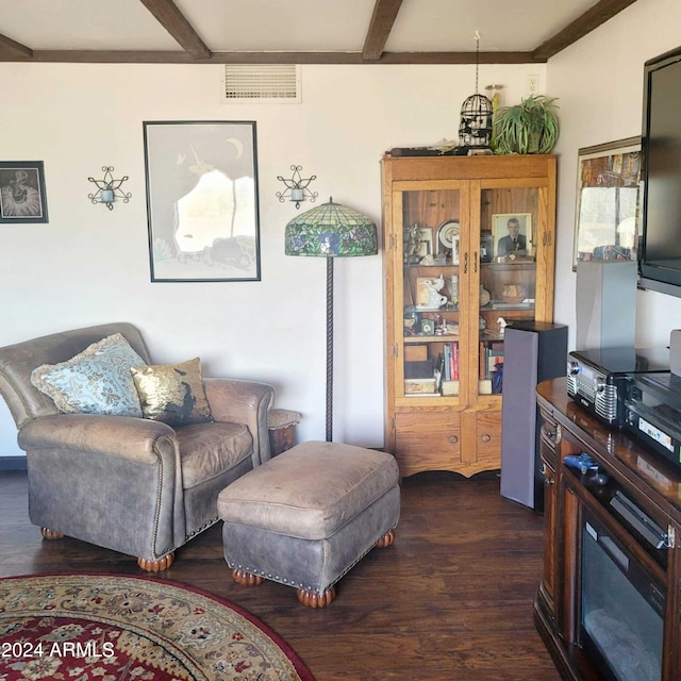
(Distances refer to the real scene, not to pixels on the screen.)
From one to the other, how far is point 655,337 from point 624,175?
0.71 metres

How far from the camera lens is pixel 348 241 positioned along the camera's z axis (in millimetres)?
3279

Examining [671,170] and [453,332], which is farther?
[453,332]

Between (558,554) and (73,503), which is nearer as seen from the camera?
(558,554)

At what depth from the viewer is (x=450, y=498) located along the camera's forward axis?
368cm

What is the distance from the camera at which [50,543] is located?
3.21 metres

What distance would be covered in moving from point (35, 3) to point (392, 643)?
289 cm

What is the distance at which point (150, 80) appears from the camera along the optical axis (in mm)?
3906

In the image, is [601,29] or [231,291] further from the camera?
[231,291]

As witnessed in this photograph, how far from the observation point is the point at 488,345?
3.86 metres

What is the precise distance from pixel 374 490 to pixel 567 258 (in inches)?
63.9

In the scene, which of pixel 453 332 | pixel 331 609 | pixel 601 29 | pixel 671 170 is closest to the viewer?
pixel 671 170

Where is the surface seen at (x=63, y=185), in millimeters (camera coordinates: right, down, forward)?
(-1542, -861, 3980)

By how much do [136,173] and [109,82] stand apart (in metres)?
0.50

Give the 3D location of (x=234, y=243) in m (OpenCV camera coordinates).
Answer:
(-0.60, -0.55, 4.05)

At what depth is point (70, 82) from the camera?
3891mm

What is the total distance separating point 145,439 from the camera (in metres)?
2.84

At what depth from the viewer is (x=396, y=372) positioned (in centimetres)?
379

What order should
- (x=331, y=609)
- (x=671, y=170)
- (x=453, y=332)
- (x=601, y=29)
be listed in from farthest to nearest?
(x=453, y=332)
(x=601, y=29)
(x=331, y=609)
(x=671, y=170)

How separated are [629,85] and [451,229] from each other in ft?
3.63

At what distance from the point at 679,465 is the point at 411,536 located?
1.84 metres

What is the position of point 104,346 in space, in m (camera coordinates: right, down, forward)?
(-1.15, 0.03, 3.50)

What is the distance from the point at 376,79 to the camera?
3.95m
